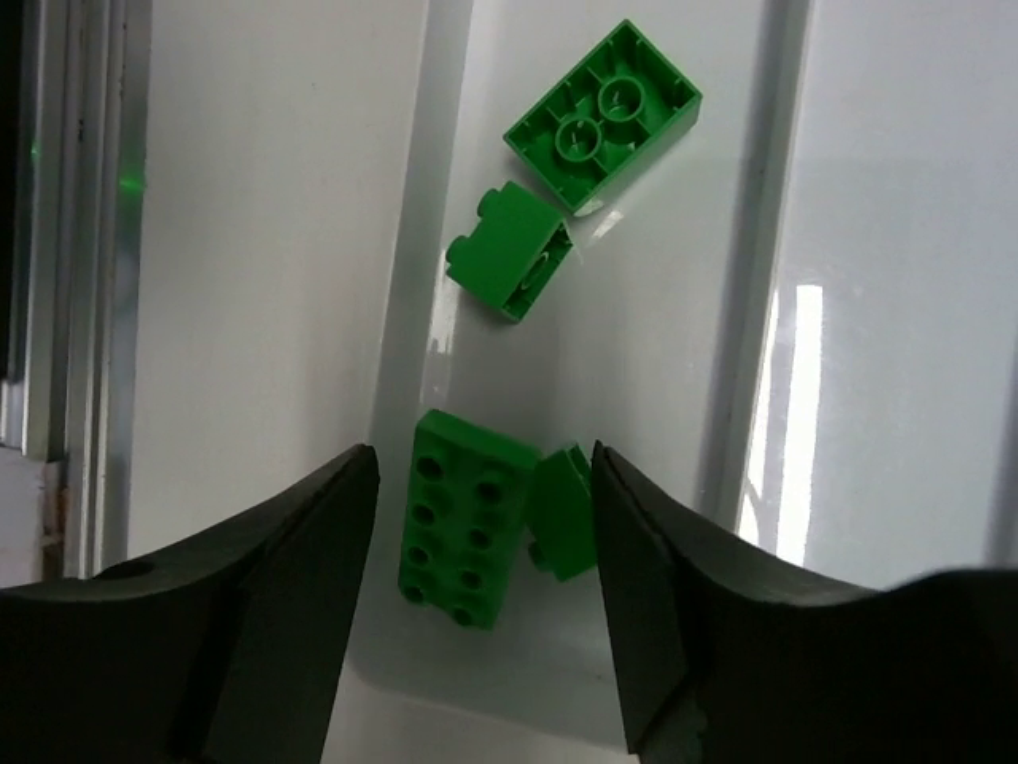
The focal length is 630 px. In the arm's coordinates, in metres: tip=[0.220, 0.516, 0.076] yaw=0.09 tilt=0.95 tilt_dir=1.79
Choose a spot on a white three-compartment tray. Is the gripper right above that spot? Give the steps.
White three-compartment tray: at (783, 322)
Where the gripper would land: (486, 460)
Gap right in the picture ≈ 0.080 m
Gap up in the picture ≈ 0.040 m
Picture right, in the arm's axes = (cos(yaw), sin(yaw)) = (cos(0.09), sin(0.09)) = (0.996, 0.090)
Picture up, in the arm's axes = (-sin(yaw), cos(yaw)) = (-0.090, 0.996)
Move = gap right × picture right + gap up × picture up = 0.080 × (0.996, 0.090) + 0.040 × (-0.090, 0.996) = (0.076, 0.047) m
Target = tip + move = (0.220, 0.516) + (0.076, 0.047) = (0.296, 0.563) m
Length of the move = √(0.076² + 0.047²) = 0.089 m
Lined up (within 0.02 m)? 0.089 ≥ 0.02, so no
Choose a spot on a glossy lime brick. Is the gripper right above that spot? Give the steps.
Glossy lime brick: at (613, 115)
Where the gripper would land: (486, 460)
Gap right in the picture ≈ 0.030 m
Gap up in the picture ≈ 0.099 m
Picture right, in the arm's axes = (cos(yaw), sin(yaw)) = (cos(0.09), sin(0.09)) = (0.996, 0.090)
Picture up, in the arm's axes = (-sin(yaw), cos(yaw)) = (-0.090, 0.996)
Move = gap right × picture right + gap up × picture up = 0.030 × (0.996, 0.090) + 0.099 × (-0.090, 0.996) = (0.021, 0.101) m
Target = tip + move = (0.220, 0.516) + (0.021, 0.101) = (0.241, 0.617) m
Length of the move = √(0.021² + 0.101²) = 0.103 m
Lined up (within 0.02 m)? 0.103 ≥ 0.02, so no
